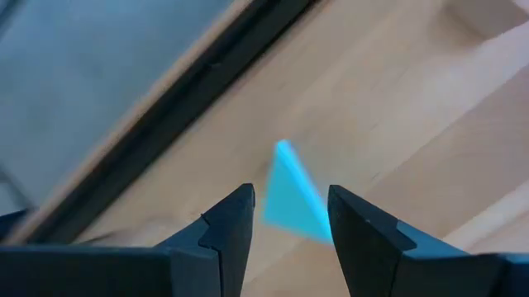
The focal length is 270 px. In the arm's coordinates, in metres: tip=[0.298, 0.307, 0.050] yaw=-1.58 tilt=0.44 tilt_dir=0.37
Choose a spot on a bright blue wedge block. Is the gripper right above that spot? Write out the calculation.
Bright blue wedge block: pixel (291, 198)
Where the gripper would land: (297, 189)
Gap right in the image ≈ -0.004 m
Gap up in the image ≈ -0.005 m
Image right, in the arm's axes = (cos(yaw), sin(yaw)) = (cos(-1.58), sin(-1.58)) = (-0.009, -1.000)
Image up, in the arm's axes = (-sin(yaw), cos(yaw)) = (1.000, -0.009)
Move = gap right * image right + gap up * image up = -0.004 * (-0.009, -1.000) + (-0.005) * (1.000, -0.009) = (-0.005, 0.004) m
Goal = tip + move = (0.298, 0.307) + (-0.005, 0.004) = (0.293, 0.311) m
Length of the move = sqrt((-0.005)^2 + 0.004^2) = 0.006 m
Lined up (within 0.02 m)? 0.006 < 0.02, so yes
